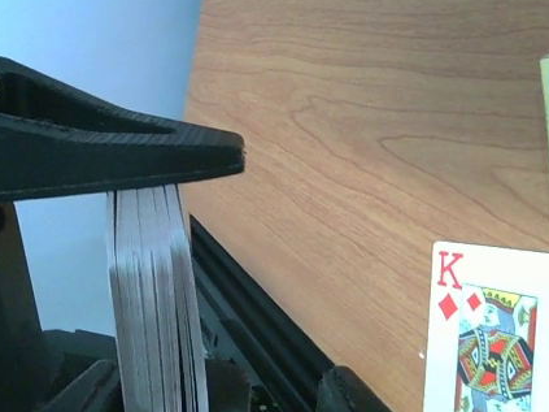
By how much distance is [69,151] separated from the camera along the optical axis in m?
0.093

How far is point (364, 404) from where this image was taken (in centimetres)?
7.6

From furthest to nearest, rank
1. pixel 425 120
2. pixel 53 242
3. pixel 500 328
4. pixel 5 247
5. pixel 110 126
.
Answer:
1. pixel 53 242
2. pixel 425 120
3. pixel 500 328
4. pixel 5 247
5. pixel 110 126

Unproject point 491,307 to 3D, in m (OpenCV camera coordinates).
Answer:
(0.082, 0.039, 0.202)

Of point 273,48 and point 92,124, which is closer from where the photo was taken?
point 92,124

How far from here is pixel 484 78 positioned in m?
0.209

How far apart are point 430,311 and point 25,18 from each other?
418 mm

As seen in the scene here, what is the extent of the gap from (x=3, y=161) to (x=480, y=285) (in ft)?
0.590

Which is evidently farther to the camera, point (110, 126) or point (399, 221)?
point (399, 221)

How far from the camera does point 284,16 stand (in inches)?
13.42

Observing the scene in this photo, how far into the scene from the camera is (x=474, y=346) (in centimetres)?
20.8

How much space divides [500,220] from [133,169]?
0.501 ft

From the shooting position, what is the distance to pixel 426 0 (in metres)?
0.236

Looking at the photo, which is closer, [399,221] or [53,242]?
[399,221]

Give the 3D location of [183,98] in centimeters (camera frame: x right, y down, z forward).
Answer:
(-9.7, -11.4, 53.5)

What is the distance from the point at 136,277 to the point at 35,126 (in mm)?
41

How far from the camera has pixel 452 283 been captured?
0.219 meters

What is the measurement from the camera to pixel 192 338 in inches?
3.11

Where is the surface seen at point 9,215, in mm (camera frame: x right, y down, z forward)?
(-82, 3, 149)

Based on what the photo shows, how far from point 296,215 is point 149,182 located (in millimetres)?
223

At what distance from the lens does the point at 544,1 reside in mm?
190

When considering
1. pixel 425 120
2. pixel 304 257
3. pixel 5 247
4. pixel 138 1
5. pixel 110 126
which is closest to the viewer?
pixel 110 126

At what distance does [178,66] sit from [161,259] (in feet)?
1.575
